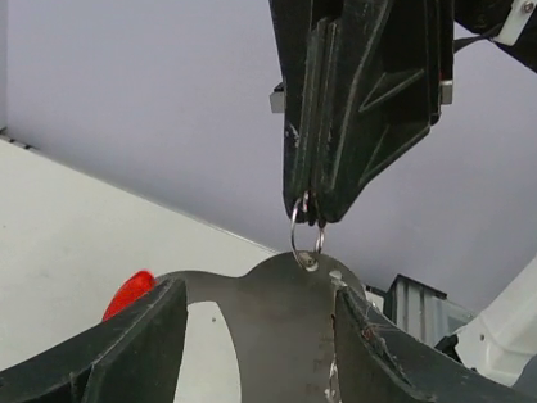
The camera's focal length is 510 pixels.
**Question:** For this image, determine the depth of the silver metal plate seen at (x=279, y=307).
a. 9.4 centimeters b. 17.8 centimeters
**Answer:** b

**Question:** How far do the fingertips need to slide left or right to match up with the silver metal plate seen at (x=279, y=307)?
**Answer:** 0.6 centimeters to the right

